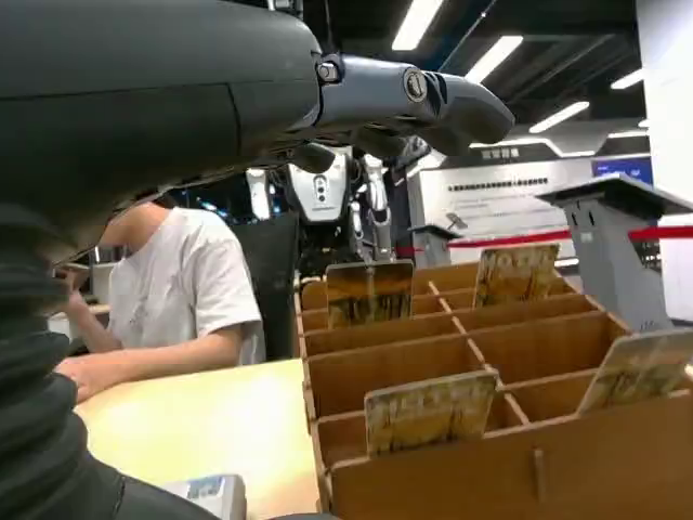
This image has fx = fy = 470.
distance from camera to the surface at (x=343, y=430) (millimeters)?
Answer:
204 millimeters
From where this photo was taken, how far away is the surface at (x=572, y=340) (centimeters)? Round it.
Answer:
26 centimeters
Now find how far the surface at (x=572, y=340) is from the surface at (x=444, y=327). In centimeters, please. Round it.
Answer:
7 centimeters
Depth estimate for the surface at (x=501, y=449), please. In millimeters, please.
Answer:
188 millimeters
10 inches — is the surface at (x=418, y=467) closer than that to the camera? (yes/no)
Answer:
yes
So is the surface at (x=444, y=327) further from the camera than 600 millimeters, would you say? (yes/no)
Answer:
no
